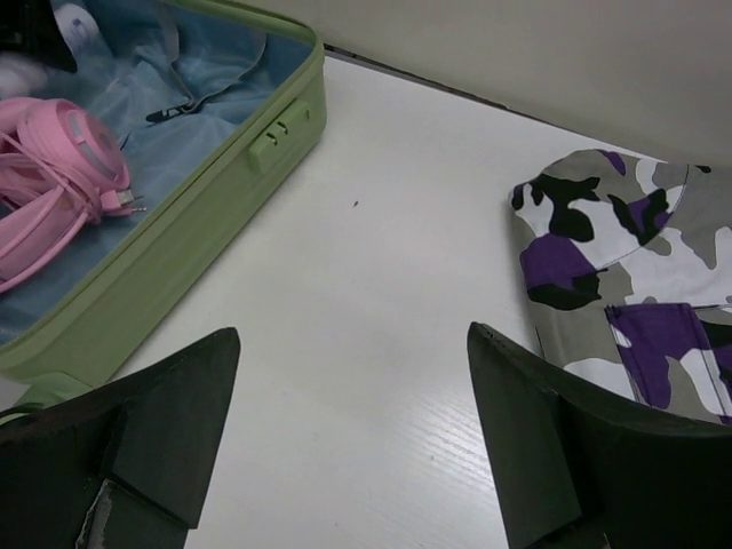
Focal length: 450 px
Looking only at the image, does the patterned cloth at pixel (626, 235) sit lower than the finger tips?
No.
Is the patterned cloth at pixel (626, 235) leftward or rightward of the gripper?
Right, judging by the image.
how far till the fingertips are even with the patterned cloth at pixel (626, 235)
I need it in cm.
20.7 centimetres forward.
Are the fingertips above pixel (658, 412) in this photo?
Yes.
